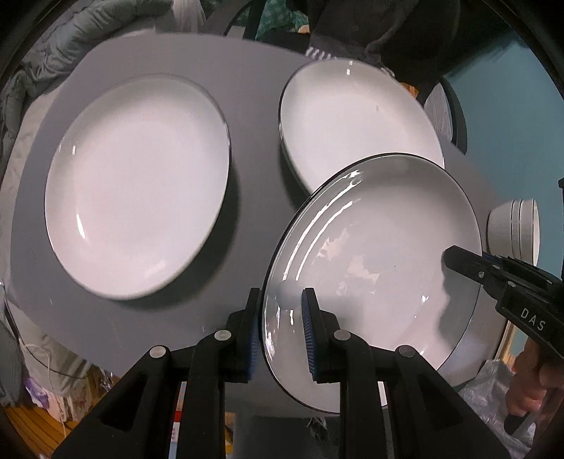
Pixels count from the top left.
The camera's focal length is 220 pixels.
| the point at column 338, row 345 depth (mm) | 68 |
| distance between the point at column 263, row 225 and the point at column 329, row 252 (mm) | 60 |
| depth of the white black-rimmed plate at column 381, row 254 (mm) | 124 |
